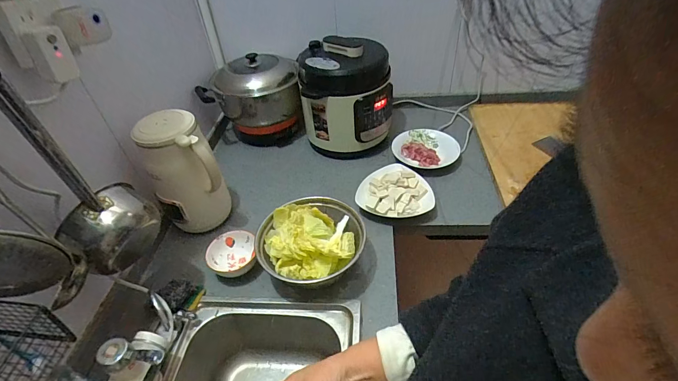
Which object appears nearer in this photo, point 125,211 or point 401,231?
point 125,211

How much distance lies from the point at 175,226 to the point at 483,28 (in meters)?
1.082

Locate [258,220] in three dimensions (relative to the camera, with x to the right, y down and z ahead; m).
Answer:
(-0.207, 0.078, 0.891)

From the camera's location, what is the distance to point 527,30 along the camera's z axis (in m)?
1.146

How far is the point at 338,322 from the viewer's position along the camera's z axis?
0.698 m

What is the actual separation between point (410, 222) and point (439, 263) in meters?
0.155

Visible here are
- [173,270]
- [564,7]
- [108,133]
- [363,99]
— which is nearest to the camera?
[108,133]

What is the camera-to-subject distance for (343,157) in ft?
3.411

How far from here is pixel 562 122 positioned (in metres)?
1.024

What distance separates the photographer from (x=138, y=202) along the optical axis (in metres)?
0.605

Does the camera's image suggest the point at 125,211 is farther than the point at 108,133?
No

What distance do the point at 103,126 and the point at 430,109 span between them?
0.982m

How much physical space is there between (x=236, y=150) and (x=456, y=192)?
672mm

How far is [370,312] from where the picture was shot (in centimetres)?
69.7

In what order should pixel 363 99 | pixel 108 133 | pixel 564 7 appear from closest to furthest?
1. pixel 108 133
2. pixel 363 99
3. pixel 564 7

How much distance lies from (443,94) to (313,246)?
2.483 ft

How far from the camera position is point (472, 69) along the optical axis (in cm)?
120.3

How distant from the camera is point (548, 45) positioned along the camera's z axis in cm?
114.2

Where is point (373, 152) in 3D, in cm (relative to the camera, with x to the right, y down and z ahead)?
(10.5, -11.7, 105.5)

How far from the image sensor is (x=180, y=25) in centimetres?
98.6

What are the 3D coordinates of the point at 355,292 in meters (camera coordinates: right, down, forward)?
(0.035, 0.215, 0.734)

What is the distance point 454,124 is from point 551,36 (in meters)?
0.429

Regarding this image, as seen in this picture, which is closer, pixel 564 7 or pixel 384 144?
pixel 384 144
